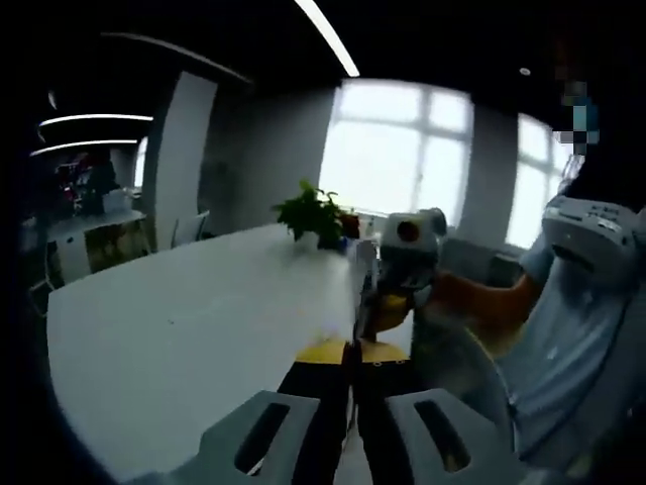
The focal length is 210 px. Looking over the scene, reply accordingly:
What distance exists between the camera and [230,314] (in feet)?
1.729

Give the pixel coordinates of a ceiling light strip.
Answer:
(328, 38)

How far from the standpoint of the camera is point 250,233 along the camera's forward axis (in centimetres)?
137.0

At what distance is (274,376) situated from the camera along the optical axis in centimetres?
36.4

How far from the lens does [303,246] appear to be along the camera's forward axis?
1.233 metres

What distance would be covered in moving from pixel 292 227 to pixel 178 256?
620 mm

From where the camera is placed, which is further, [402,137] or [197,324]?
[402,137]

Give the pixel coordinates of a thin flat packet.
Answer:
[360, 293]

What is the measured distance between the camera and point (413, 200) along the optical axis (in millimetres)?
2336

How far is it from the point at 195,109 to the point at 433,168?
294.6 centimetres

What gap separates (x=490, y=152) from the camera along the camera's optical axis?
187.9cm

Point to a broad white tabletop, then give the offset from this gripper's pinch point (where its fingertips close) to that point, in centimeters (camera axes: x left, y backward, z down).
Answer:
(192,333), offset (37.7, -28.1, 16.3)

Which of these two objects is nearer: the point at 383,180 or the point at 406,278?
the point at 406,278

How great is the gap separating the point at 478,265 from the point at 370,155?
5.493ft

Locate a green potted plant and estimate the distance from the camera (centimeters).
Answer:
(313, 214), 110.5 centimeters

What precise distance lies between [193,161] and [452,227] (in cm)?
322.9

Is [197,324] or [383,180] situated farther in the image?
[383,180]

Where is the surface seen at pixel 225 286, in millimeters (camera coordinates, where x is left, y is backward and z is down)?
(415, -663, 133)

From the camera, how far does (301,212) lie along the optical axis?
1.102m

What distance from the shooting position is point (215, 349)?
0.387 metres

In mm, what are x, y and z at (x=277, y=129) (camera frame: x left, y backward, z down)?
(871, -2398, -1554)
